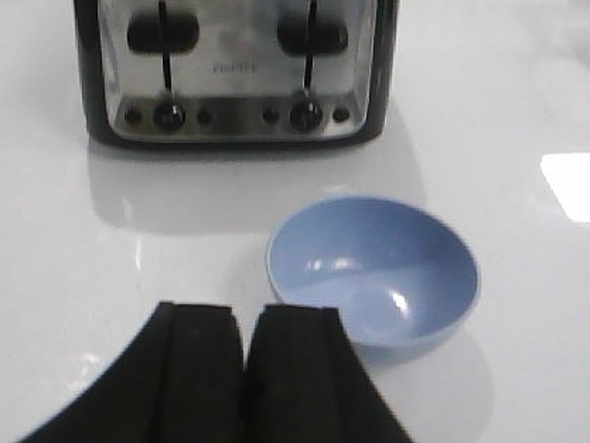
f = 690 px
Q: From this vantage point, how far off is the surface at x=450, y=99, in inches? Leave out the unit.
A: 27.2
Q: What depth does the camera see the surface at x=112, y=6 at, in inches? Leave out the unit.
A: 19.7
Q: Depth of the surface at x=563, y=106 from the viewer, in inches? Leave out the unit.
A: 27.2
Q: How much distance separates the camera from the surface at x=142, y=408, in inches? Leave out the unit.
A: 3.4
